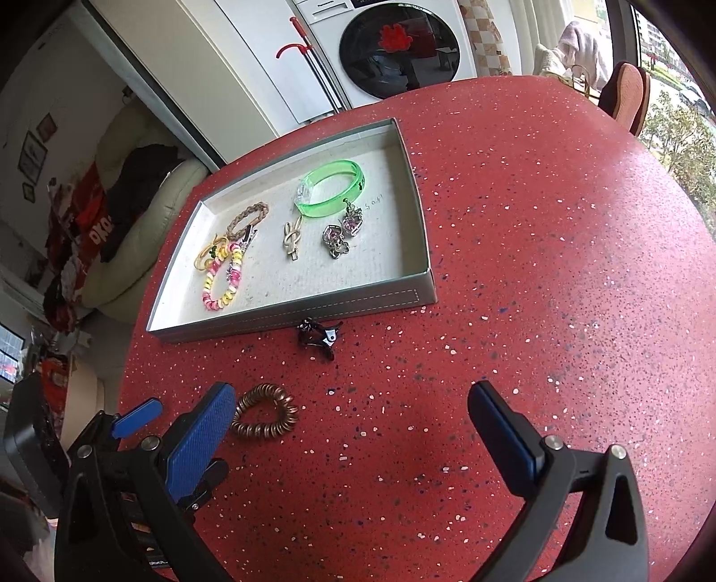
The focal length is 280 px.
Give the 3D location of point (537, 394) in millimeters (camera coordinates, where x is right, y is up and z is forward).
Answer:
(105, -50, 123)

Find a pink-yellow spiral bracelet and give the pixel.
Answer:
(224, 283)

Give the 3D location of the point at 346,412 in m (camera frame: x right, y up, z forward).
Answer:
(-0.003, -0.066, 0.164)

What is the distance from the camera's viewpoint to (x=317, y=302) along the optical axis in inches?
6.78

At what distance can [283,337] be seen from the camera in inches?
8.22

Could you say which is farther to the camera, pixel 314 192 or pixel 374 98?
pixel 374 98

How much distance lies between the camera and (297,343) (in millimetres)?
201

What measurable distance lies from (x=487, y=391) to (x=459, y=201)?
0.546 feet

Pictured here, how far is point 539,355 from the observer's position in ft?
0.43

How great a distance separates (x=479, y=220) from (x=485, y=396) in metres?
0.15

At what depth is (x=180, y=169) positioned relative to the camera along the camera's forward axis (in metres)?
0.87

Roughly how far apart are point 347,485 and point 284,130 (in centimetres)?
116.3

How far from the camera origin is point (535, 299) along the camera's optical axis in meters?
0.15

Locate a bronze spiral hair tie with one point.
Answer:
(266, 419)

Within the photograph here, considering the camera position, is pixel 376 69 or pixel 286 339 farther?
pixel 376 69

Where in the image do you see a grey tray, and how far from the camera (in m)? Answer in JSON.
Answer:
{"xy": [313, 309], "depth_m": 0.180}

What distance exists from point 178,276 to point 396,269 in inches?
10.54

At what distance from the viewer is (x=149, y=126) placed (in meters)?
0.90

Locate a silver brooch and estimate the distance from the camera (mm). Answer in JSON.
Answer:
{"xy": [340, 232], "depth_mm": 221}

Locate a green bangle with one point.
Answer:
(331, 187)

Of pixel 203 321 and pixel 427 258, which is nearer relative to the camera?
pixel 427 258

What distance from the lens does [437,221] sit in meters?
0.20

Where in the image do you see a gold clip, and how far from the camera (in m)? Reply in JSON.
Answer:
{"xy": [292, 239], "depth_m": 0.245}
